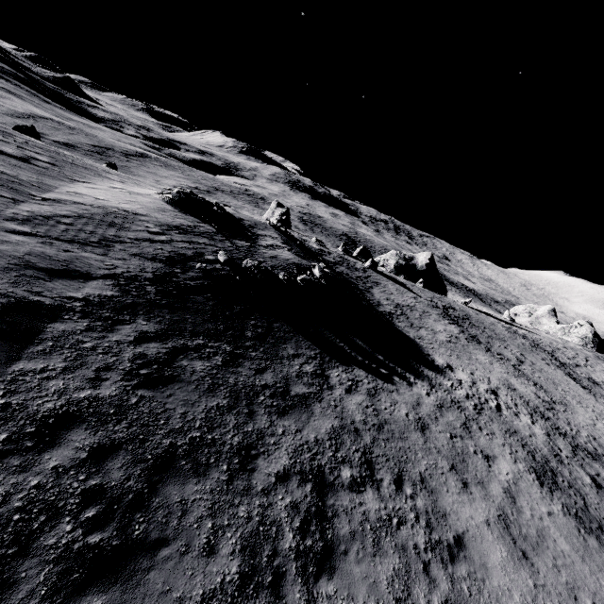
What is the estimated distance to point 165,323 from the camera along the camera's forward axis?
10922 millimetres

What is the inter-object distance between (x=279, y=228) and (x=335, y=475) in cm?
2464

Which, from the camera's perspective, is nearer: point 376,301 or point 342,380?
point 342,380

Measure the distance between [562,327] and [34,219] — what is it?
92.7 m

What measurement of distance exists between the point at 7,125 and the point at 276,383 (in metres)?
66.1

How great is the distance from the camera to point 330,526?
7.19m

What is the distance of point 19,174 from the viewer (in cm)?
1496

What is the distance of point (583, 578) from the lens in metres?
9.20

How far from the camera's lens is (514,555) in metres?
8.87

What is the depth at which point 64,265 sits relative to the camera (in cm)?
1073

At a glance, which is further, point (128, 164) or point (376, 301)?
point (128, 164)

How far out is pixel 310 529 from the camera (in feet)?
22.5

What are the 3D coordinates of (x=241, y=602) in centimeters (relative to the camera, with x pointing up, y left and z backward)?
(-505, 102, -508)

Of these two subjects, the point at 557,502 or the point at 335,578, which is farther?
the point at 557,502

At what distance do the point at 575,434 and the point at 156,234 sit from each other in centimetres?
2799

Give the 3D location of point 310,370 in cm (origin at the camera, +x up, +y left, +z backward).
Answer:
(-296, -35, -1305)

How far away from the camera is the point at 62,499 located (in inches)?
196

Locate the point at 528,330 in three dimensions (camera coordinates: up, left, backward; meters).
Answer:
(-5.14, -40.35, -53.91)

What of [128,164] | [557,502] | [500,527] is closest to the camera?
[500,527]

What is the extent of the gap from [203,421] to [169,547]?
9.70 ft

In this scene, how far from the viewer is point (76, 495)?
5133 millimetres

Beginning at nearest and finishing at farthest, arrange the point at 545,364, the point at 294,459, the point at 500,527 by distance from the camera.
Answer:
the point at 294,459
the point at 500,527
the point at 545,364

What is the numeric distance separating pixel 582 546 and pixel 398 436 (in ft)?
22.5
